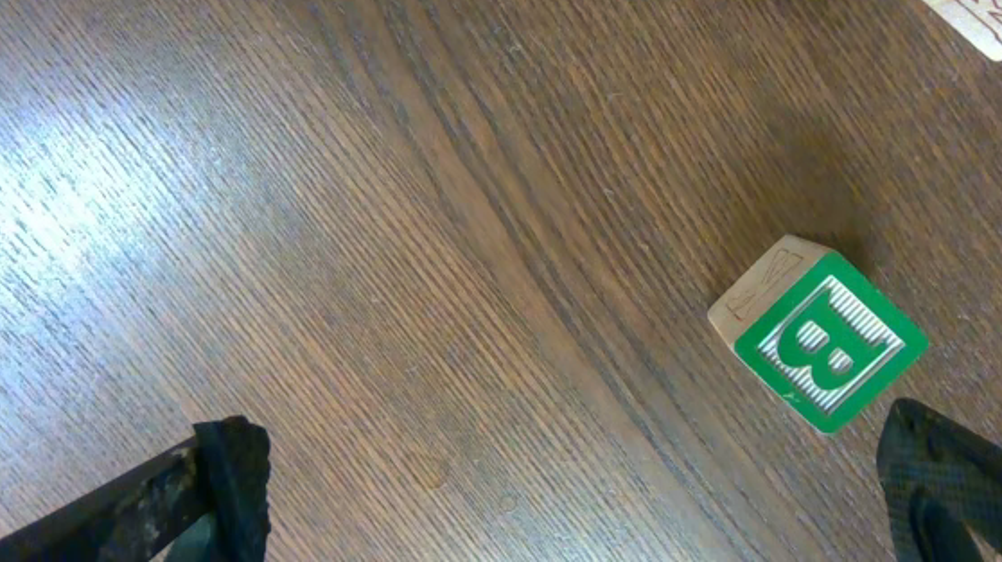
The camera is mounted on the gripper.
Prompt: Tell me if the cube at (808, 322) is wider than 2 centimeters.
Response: yes

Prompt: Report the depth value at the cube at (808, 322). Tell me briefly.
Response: Maybe 15.7 centimeters.

